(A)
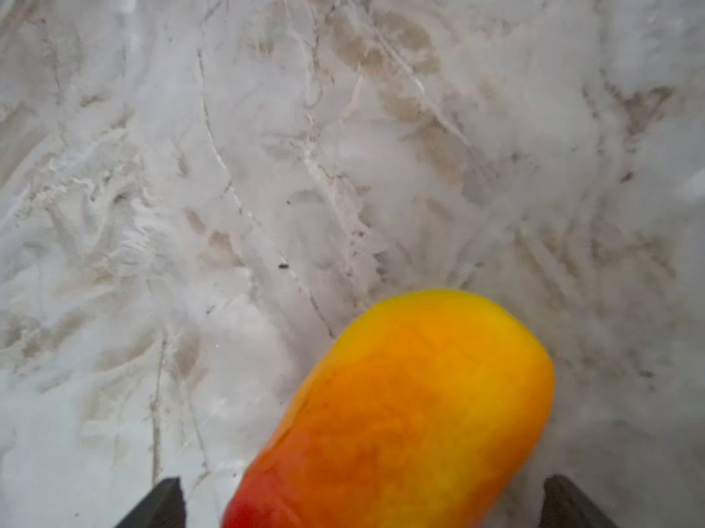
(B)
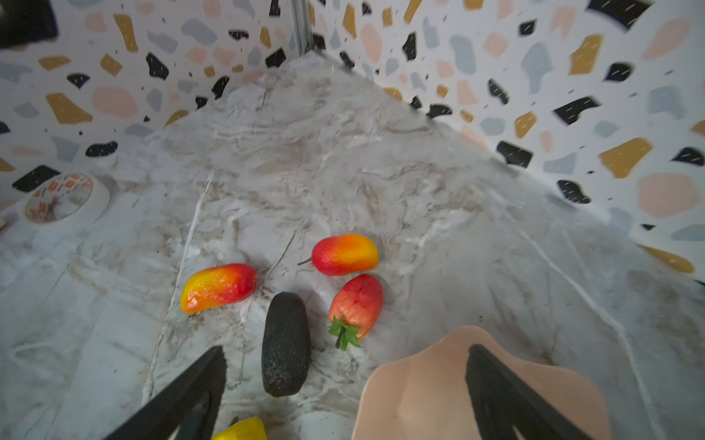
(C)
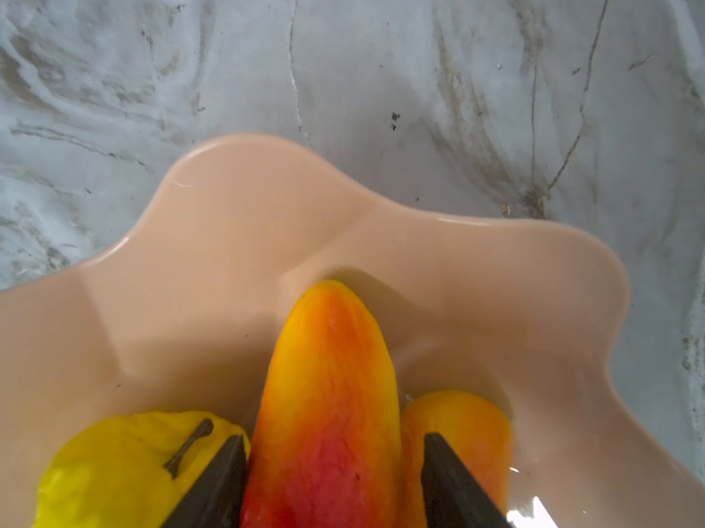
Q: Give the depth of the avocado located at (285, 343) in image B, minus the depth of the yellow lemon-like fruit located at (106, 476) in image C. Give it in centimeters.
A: 14.8 centimetres.
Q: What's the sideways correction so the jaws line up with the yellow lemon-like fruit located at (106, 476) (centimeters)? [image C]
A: Left: 6.2 centimetres.
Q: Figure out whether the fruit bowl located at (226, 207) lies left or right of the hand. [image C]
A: Left.
